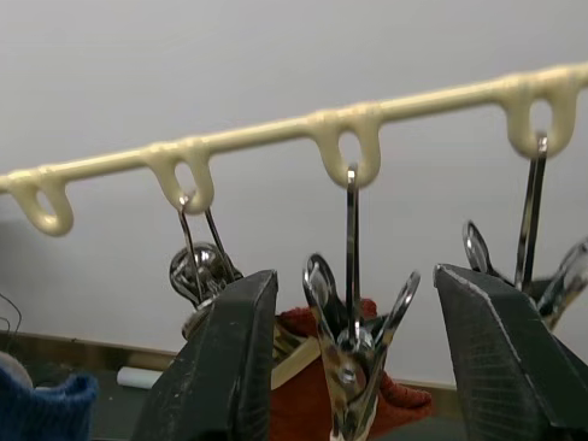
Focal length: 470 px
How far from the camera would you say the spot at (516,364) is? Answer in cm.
Approximately 6.5 cm

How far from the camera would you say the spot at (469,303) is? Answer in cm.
Approximately 8.4 cm

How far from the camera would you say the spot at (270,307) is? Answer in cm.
Approximately 9.1 cm

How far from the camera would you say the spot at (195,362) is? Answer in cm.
Approximately 7.0 cm

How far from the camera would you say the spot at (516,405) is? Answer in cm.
Approximately 6.4 cm

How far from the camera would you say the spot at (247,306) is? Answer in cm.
Approximately 8.0 cm

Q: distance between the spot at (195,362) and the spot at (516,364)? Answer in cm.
Approximately 4.7 cm

